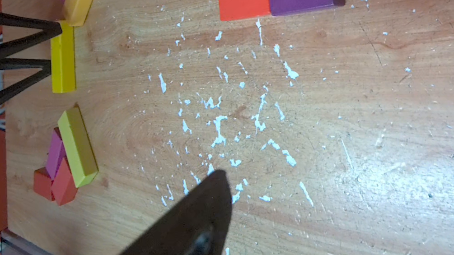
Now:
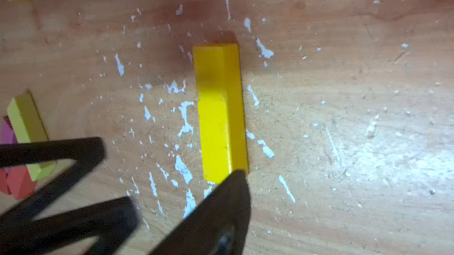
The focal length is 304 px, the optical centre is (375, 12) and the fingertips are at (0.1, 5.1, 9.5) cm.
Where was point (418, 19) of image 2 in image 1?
[418, 48]
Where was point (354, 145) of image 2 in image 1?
[365, 154]
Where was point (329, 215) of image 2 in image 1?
[343, 217]
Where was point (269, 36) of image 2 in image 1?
[295, 60]
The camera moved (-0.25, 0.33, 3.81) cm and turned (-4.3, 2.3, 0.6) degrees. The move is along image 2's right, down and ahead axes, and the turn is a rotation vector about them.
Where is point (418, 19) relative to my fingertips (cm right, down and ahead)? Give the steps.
Same point in image 1: (418, 48)
Lens distortion: small
Corrected for the turn = (418, 48) rotated by (4.3, -2.3, -0.6) degrees = (406, 25)
Shift in x = 406 - 418 = -12 px
Pixels from centre = 406 - 375 = 31 px
Depth = (focal length * move right - pixels from centre * move ahead) / shift = (304 * (-0.25) - 31 * 3.81) / (-12) = (-76 - 118.11) / (-12) = -194.11 / (-12) = 16.2 cm
Right of the camera = (x - centre x) * depth / focal length = (418 - 375) * 16.2 / 304 = 2.3 cm
Down from the camera = (y - centre y) * depth / focal length = (19 - 12) * 16.2 / 304 = 0.4 cm
From the fingertips = (right, down, depth) - fingertips = (2.3, 0.4, 16.2) - (0.1, 5.1, 9.5) = (2.2, -4.7, 6.7) cm
Between the fingers? no
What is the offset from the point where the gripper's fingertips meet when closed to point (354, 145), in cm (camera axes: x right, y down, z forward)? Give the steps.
Same point in image 1: (365, 154)
Lens distortion: small, but non-square pixels can throw off triangulation
Depth ~ 18.1 cm
Right of the camera ~ -1.3 cm
Down from the camera ~ 7.4 cm
From the fingertips = (right, down, depth) - fingertips = (-1.3, 7.4, 18.1) - (0.1, 5.1, 9.5) = (-1.4, 2.3, 8.6) cm
Between the fingers? no
